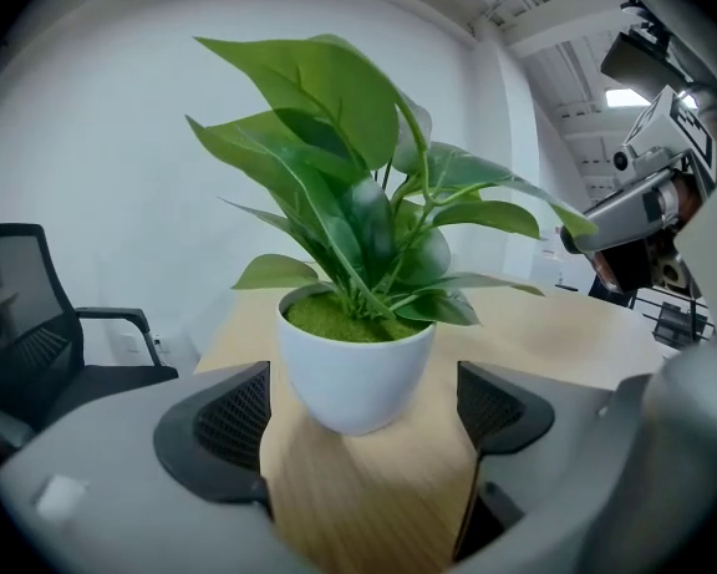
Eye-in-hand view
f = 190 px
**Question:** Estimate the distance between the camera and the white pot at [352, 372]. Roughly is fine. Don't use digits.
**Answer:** Eighty-one millimetres

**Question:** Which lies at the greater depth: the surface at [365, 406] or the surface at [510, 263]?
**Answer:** The surface at [510, 263]

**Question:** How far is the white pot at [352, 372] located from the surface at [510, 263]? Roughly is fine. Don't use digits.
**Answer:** One thousand four hundred thirty-three millimetres

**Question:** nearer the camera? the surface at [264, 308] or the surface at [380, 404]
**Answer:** The surface at [380, 404]

